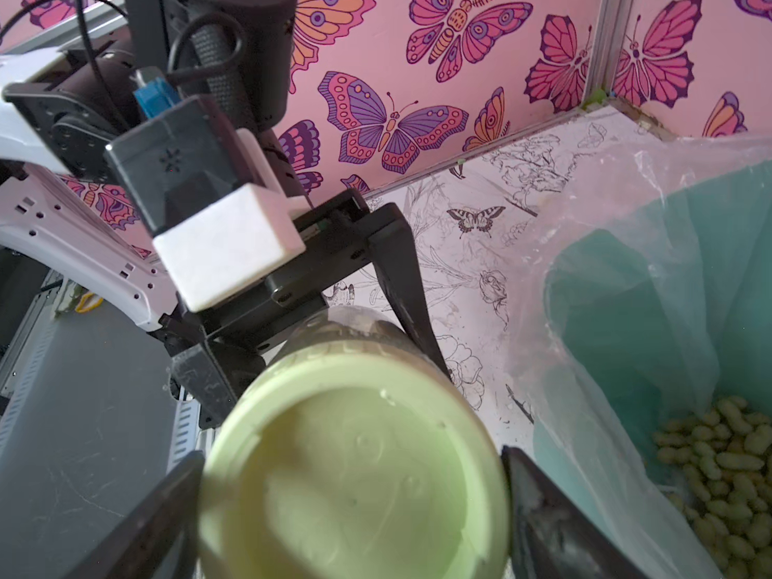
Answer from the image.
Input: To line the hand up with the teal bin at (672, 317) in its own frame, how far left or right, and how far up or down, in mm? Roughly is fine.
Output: 203 millimetres right / 36 millimetres down.
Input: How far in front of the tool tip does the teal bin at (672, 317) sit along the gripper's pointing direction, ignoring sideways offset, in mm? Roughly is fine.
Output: About 127 millimetres.
